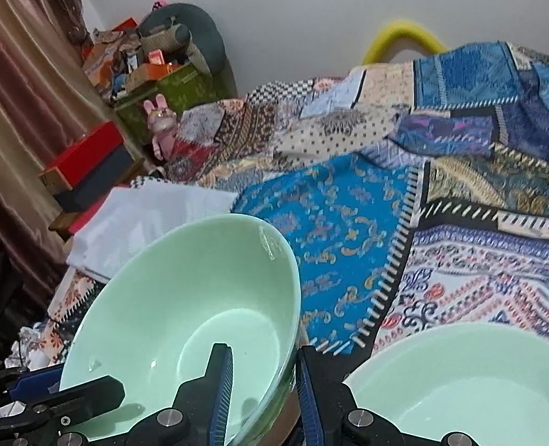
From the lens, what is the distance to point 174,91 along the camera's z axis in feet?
4.73

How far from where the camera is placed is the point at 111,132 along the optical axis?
0.98 m

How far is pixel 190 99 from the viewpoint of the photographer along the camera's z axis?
60.05 inches

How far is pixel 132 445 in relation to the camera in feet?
0.19

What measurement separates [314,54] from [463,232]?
1.50 meters

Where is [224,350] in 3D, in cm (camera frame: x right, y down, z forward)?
(-1.7, 4.4, 10.7)

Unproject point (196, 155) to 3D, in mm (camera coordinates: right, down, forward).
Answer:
(-231, -209, 966)

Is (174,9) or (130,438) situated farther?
(174,9)

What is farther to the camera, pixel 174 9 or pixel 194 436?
pixel 174 9

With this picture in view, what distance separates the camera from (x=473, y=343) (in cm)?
16.5

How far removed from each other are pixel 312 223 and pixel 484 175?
0.638 ft

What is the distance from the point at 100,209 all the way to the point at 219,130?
0.43 m

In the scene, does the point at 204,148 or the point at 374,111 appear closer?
the point at 374,111

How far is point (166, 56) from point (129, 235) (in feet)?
4.04

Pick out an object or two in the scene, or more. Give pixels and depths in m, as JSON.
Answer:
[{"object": "pale green plate", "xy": [482, 429], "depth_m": 0.132}, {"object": "patchwork table cover", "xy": [349, 221], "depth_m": 0.335}]

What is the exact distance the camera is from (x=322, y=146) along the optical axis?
1.964ft

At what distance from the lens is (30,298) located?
4.220 ft

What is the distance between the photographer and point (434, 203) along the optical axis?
0.30 meters
